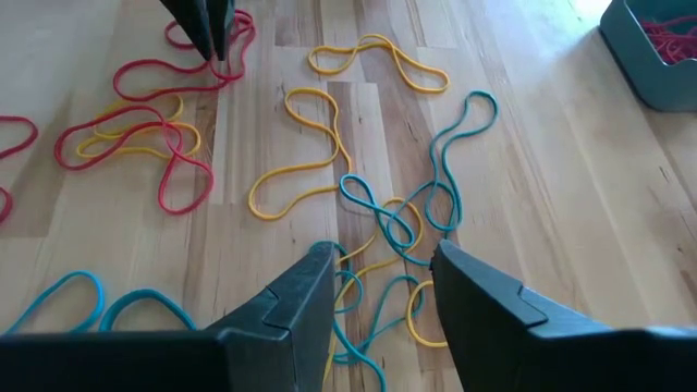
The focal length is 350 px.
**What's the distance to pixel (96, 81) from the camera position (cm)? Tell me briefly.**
About 26.8 cm.

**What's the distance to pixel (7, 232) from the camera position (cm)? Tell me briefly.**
About 21.3 cm.

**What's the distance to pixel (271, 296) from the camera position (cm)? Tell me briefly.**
About 6.8 cm.

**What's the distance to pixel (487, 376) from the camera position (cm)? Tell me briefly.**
About 7.1 cm.

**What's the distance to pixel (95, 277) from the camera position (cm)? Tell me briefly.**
About 20.7 cm.

